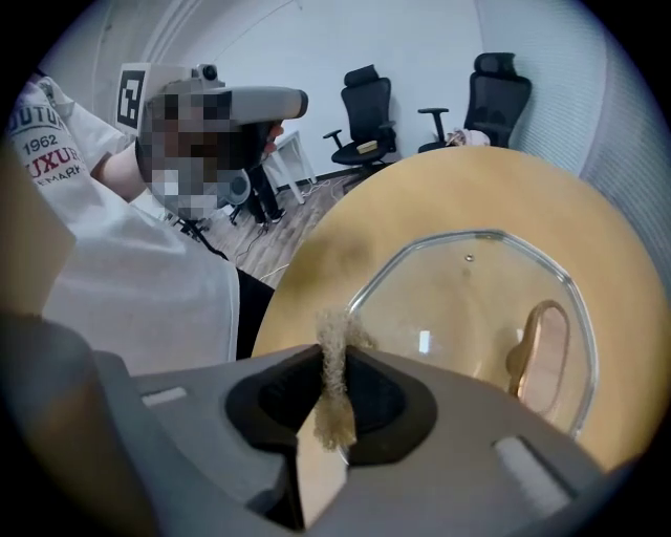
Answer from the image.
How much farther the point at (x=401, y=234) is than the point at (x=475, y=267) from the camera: 0.06 m.
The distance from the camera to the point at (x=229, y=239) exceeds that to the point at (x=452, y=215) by 1.93 m.
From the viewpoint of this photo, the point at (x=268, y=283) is 1.31 m away.
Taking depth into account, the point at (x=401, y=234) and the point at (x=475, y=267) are 0.11 m apart.
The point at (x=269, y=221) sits 1.90 m from the camera.
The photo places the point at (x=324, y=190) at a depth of 1.86 m.
